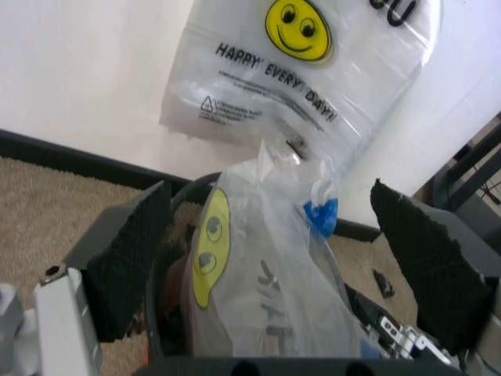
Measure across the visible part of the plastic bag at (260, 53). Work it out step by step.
Actual size ≈ 30.4 cm
Edge pixels: (183, 33), (403, 90)
Size in pixels = √((403 − 183)² + (90 − 33)²) = 227 px
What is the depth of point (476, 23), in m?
0.43
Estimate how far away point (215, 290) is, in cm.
24.5
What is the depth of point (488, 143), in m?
1.00
